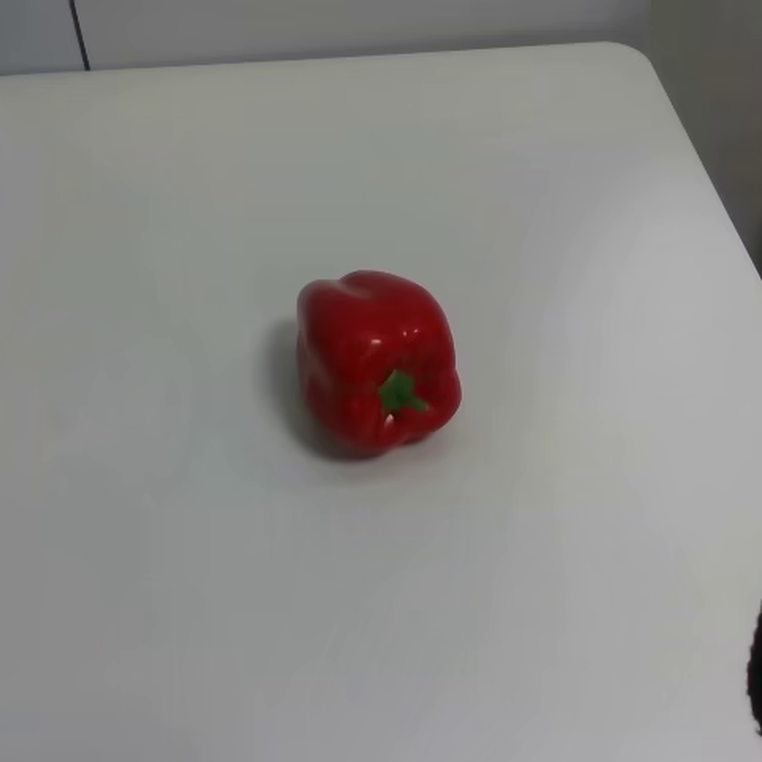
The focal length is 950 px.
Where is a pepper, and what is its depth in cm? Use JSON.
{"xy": [378, 361], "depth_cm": 42.0}
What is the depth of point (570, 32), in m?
0.69
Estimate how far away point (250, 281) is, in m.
0.53
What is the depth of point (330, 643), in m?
0.40
